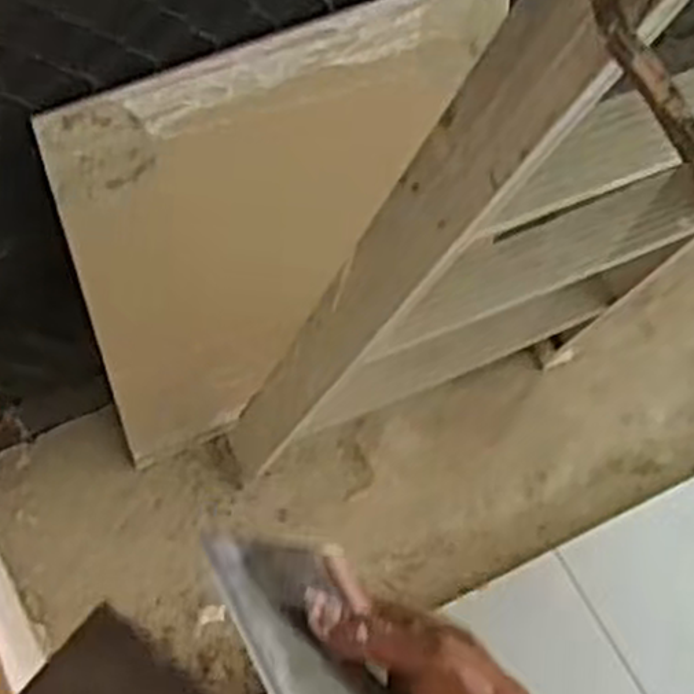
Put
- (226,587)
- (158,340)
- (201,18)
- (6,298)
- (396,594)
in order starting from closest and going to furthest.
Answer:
(226,587), (201,18), (6,298), (158,340), (396,594)

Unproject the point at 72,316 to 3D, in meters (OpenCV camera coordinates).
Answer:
(-0.340, -0.037, 1.343)

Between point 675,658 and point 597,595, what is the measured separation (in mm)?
145

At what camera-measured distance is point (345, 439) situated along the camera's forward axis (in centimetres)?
165.3

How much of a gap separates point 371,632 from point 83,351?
0.963 m

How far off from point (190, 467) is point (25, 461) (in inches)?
9.17

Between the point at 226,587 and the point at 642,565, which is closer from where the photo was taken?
the point at 226,587

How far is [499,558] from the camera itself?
161.2cm

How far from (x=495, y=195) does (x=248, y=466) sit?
919mm

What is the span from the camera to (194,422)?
1.544 metres

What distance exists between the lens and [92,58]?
3.749 ft

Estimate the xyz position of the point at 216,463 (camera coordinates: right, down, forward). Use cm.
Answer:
(-18.9, 16.9, 157.5)

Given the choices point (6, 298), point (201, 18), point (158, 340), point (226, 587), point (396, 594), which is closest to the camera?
point (226, 587)

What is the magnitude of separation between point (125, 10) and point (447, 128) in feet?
1.564

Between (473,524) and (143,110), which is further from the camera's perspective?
(473,524)

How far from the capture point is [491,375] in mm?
1692

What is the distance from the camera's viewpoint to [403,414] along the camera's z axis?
167.4 cm

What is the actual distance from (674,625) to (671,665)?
0.192 ft

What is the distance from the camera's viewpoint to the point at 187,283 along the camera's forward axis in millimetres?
1400

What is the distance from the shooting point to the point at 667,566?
1673mm

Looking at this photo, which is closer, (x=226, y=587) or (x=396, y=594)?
(x=226, y=587)

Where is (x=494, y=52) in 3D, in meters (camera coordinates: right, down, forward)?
(0.089, -0.180, 0.690)

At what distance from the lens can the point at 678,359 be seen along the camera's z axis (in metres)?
1.709
